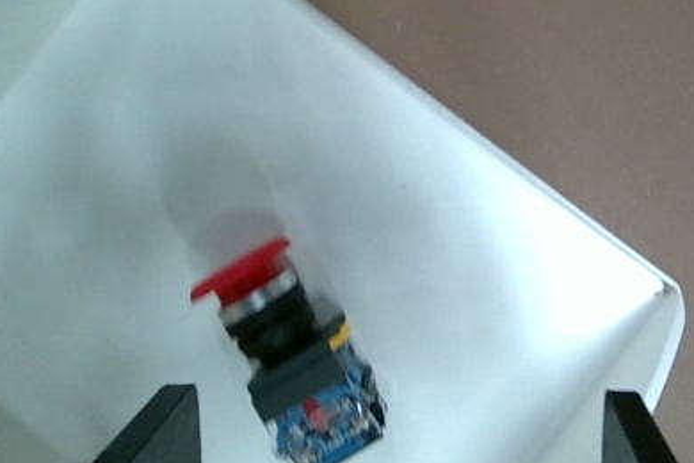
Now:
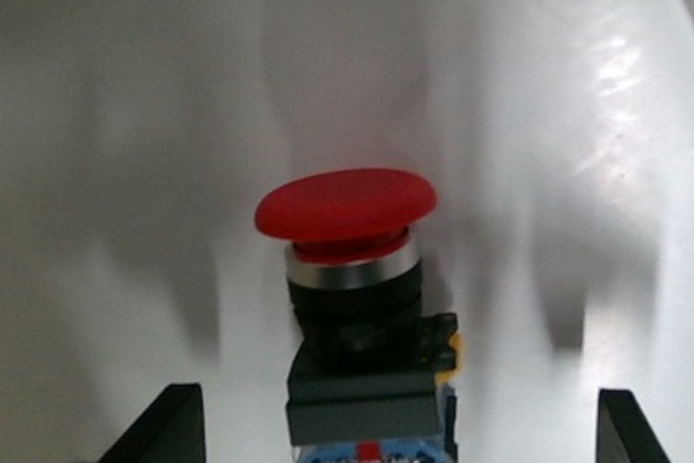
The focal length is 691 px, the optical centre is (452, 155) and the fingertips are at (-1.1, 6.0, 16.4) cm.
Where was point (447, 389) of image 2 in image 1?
[347, 345]
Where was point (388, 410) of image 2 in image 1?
[310, 375]
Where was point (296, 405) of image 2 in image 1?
[257, 398]
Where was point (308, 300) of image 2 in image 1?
[239, 330]
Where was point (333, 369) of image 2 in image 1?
[269, 365]
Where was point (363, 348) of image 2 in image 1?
[279, 343]
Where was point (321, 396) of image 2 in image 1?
[268, 385]
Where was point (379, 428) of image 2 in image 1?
[310, 388]
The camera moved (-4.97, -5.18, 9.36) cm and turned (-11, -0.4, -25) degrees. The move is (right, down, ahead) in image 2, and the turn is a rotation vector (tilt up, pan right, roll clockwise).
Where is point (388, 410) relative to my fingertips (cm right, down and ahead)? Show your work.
In image 1: (310, 375)
Lens distortion: small
With the camera's turn undone = (310, 375) rotated by (11, 0.4, 25) degrees = (270, 164)
Shift in y = 164 − 410 = -246 px
Pixels from centre = 164 − 155 = 9 px
Depth = (focal length × move down − pixels from centre × move ahead) / shift = (691 × (-5.18) − 9 × 9.36) / (-246) = (-3579.38 − 84.24) / (-246) = -3663.62 / (-246) = 14.9 cm
Right of the camera = (x − centre x) × depth / focal length = (388 − 452) × 14.9 / 691 = -1.4 cm
Down from the camera = (y − centre y) × depth / focal length = (410 − 155) × 14.9 / 691 = 5.5 cm
From the fingertips = (right, down, depth) − fingertips = (-1.4, 5.5, 14.9) − (-1.1, 6.0, 16.4) = (-0.3, -0.5, -1.5) cm
Would closing now pinch that exact spot? yes
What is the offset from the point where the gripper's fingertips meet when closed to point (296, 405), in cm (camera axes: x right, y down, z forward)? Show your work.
In image 1: (257, 398)
Lens distortion: small
With the camera's turn undone = (257, 398) rotated by (11, 0.4, 25) degrees = (215, 162)
Shift in y = 162 − 405 = -243 px
Pixels from centre = 162 − 155 = 7 px
Depth = (focal length × move down − pixels from centre × move ahead) / shift = (691 × (-5.18) − 7 × 9.36) / (-243) = (-3579.38 − 65.52) / (-243) = -3644.9 / (-243) = 15.0 cm
Right of the camera = (x − centre x) × depth / focal length = (296 − 452) × 15.0 / 691 = -3.4 cm
Down from the camera = (y − centre y) × depth / focal length = (405 − 155) × 15.0 / 691 = 5.4 cm
From the fingertips = (right, down, depth) − fingertips = (-3.4, 5.4, 15.0) − (-1.1, 6.0, 16.4) = (-2.3, -0.6, -1.4) cm
Would closing now pinch that exact spot? maybe
